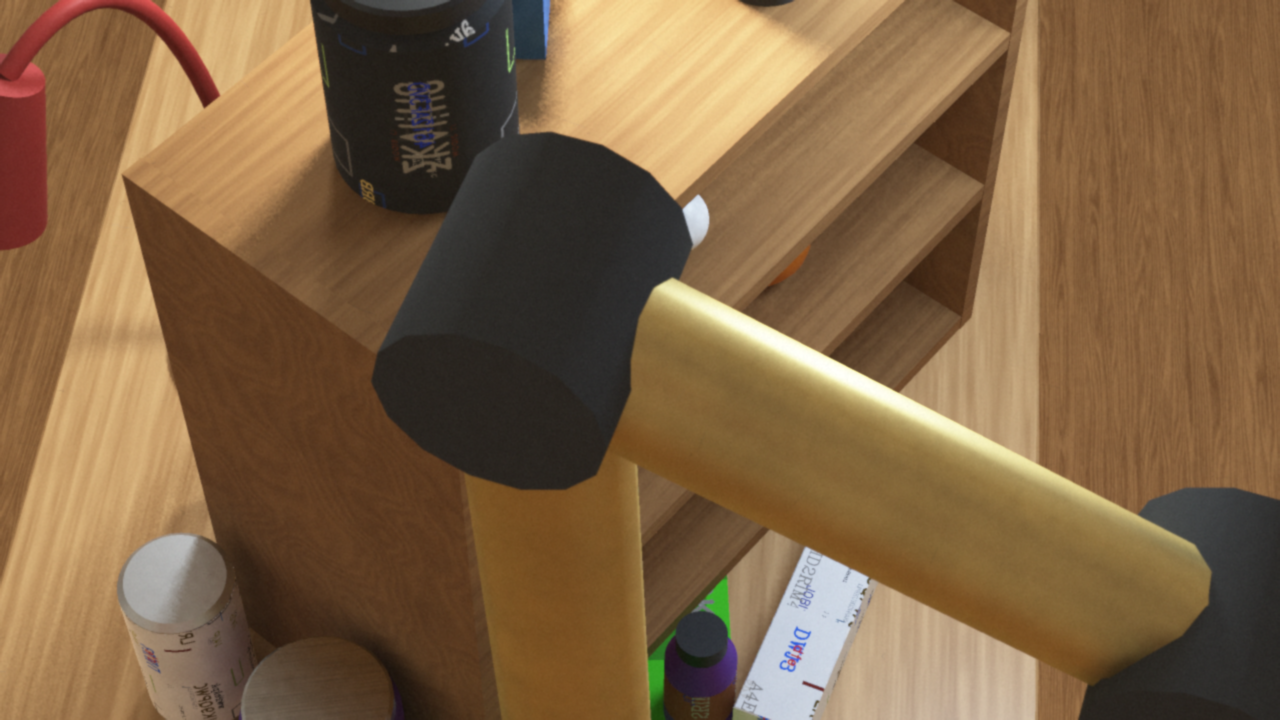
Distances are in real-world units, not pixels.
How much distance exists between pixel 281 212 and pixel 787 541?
19.67 inches

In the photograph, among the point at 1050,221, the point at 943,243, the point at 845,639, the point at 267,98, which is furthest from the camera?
the point at 1050,221

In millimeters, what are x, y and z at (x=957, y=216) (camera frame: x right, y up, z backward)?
(194, 88, -1537)

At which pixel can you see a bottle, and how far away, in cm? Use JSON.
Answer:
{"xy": [700, 670], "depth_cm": 143.0}

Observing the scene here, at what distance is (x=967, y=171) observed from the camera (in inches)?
60.97

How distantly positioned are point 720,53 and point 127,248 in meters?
0.608

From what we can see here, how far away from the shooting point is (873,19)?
4.150ft

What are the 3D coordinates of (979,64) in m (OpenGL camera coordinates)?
(0.192, 0.168, -1.424)

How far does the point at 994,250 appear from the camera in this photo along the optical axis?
1.706m

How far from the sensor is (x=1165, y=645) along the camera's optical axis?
3.148ft

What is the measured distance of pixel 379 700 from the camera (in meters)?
1.357

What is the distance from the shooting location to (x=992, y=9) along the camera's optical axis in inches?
56.46

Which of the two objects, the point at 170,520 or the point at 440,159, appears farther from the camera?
the point at 170,520

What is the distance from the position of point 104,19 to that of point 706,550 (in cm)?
174.5

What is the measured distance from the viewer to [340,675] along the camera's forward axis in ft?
4.483

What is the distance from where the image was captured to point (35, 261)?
283.9 centimetres

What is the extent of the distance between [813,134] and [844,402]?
1.603ft

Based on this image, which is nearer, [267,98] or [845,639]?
[267,98]
